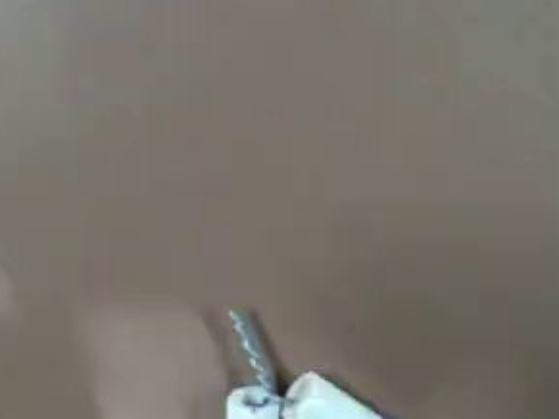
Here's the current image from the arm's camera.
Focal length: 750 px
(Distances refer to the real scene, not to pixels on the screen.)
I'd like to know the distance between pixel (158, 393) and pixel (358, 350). It comes to 41 mm.
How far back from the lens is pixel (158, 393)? Its depth is about 146 mm.
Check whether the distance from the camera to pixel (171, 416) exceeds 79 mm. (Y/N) Y
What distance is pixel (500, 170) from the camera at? I'd say 139 mm.
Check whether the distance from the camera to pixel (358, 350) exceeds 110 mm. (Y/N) Y
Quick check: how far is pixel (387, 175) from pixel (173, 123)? I'd say 39 mm.
